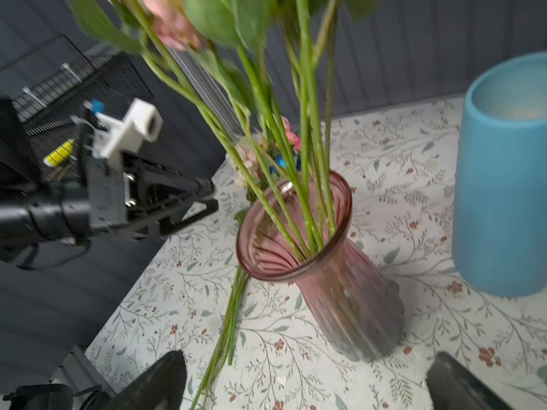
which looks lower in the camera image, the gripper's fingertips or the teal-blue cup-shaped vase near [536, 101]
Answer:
the gripper's fingertips
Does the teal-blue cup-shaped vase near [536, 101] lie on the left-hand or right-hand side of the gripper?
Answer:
right
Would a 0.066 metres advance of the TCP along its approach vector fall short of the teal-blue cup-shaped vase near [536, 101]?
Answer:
yes
